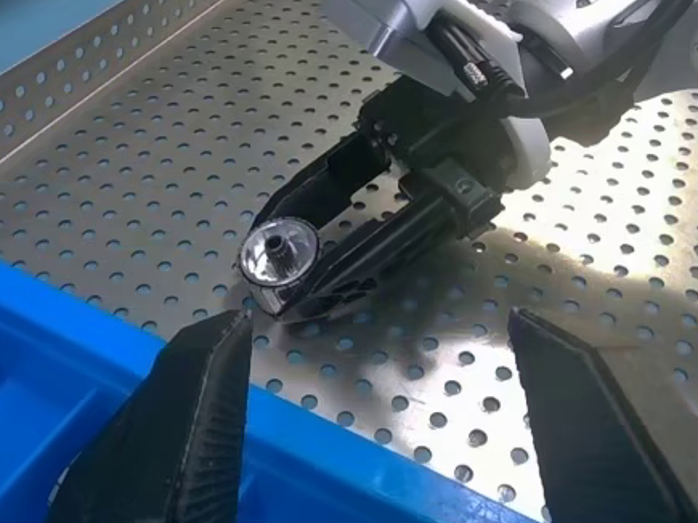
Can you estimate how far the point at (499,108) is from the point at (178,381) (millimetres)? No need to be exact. 145
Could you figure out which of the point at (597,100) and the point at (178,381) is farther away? point at (597,100)
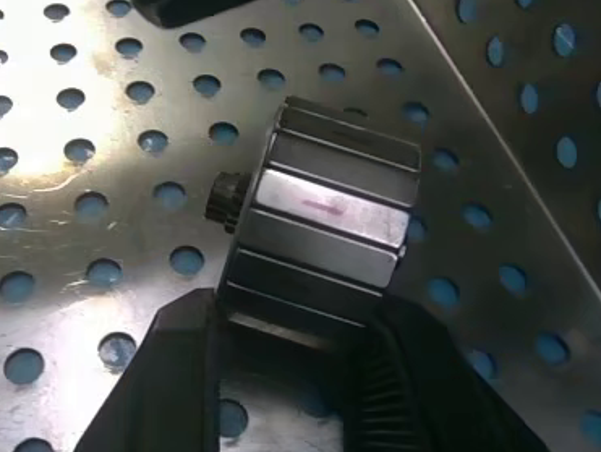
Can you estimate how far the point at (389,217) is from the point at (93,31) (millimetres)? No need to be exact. 88
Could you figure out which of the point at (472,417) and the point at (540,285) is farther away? point at (540,285)
